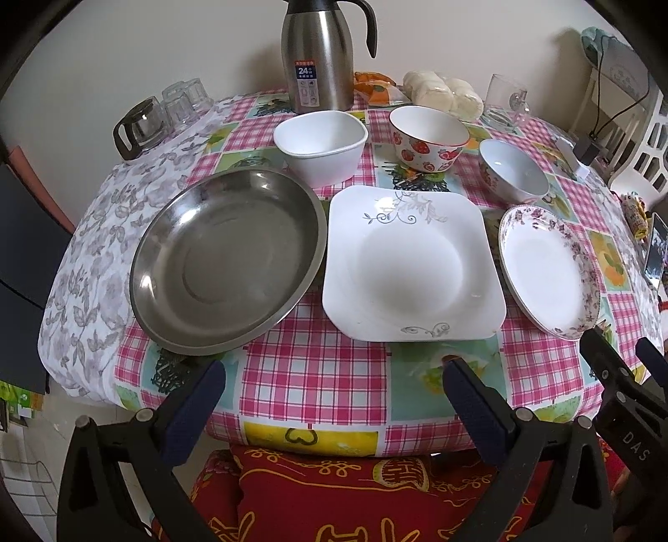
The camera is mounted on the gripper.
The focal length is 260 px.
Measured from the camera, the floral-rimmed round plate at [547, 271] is 23.3cm away.
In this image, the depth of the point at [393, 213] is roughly 26.9cm.
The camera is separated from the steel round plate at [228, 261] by 26.6cm.
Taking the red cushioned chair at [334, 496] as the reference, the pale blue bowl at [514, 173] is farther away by 13.9cm.
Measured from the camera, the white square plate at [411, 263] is 24.7cm away.
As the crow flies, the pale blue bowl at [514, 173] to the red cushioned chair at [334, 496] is 44.6cm.
